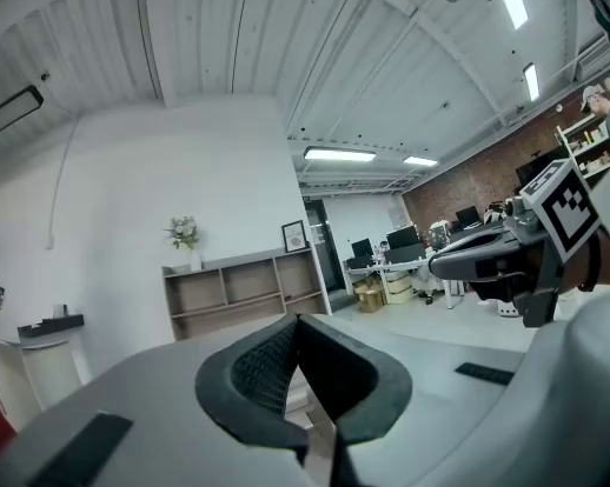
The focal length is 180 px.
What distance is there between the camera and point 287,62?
1198 mm

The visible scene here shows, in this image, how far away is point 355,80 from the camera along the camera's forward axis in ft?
5.02

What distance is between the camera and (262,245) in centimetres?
117.5

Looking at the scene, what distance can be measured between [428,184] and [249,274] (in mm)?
5665

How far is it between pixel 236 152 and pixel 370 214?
4.24 meters

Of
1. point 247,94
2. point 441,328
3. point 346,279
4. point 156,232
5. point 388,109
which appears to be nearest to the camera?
point 156,232

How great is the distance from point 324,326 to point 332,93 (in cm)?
244.0

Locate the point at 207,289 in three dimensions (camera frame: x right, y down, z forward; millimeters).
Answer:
(-586, 292, 991)

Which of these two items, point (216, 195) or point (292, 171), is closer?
point (216, 195)

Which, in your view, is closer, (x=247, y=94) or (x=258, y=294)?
(x=258, y=294)

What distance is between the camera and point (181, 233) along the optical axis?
2.783 ft

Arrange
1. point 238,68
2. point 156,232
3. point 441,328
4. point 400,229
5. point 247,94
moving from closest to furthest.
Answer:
1. point 156,232
2. point 238,68
3. point 247,94
4. point 441,328
5. point 400,229

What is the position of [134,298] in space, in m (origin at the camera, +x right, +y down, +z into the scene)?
(-1.030, 0.360, 0.815)

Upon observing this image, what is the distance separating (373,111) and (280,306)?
2.73 m

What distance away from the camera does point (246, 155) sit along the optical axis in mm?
1257

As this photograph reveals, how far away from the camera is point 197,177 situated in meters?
1.09

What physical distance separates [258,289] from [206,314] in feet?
1.16

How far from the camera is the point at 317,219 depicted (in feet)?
14.35

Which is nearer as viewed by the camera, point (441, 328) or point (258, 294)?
point (258, 294)

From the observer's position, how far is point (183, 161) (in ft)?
3.49

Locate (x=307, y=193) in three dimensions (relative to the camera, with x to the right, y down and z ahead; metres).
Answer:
(0.072, -1.146, 3.970)

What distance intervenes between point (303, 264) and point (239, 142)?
3.572 feet

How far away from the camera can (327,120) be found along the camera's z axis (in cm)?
216.1
